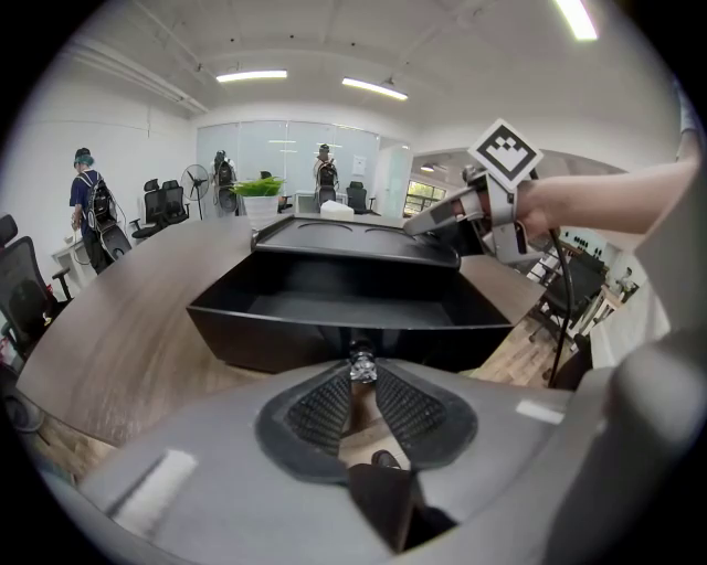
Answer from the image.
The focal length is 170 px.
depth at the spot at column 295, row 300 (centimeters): 18.5
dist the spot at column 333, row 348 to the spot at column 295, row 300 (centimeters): 9.4
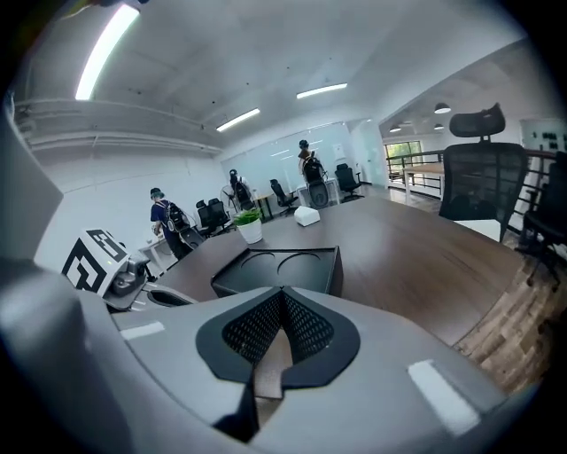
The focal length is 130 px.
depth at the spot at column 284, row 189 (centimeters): 419.0
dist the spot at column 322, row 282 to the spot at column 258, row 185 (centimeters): 440.2
